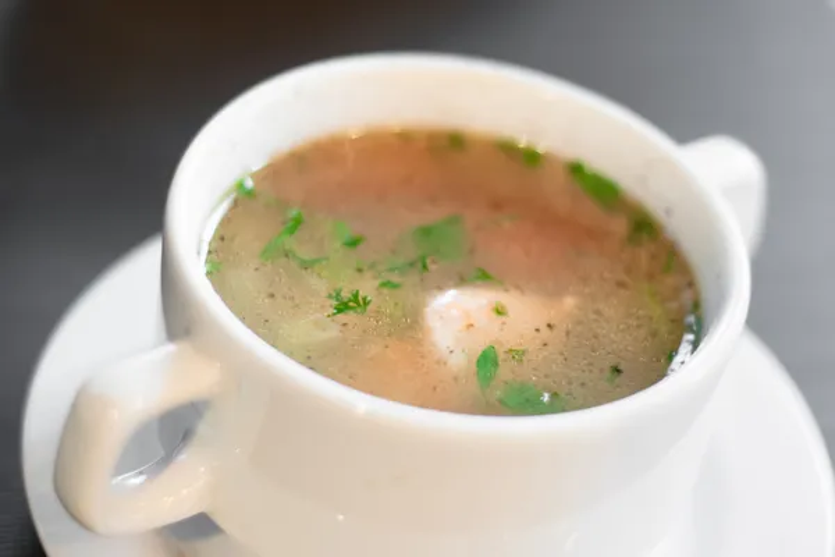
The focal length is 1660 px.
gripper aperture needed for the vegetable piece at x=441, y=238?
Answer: Something like 1.1cm.
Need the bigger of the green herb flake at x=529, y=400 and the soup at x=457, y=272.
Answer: The soup is bigger.
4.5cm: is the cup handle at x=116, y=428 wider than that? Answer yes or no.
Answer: No.
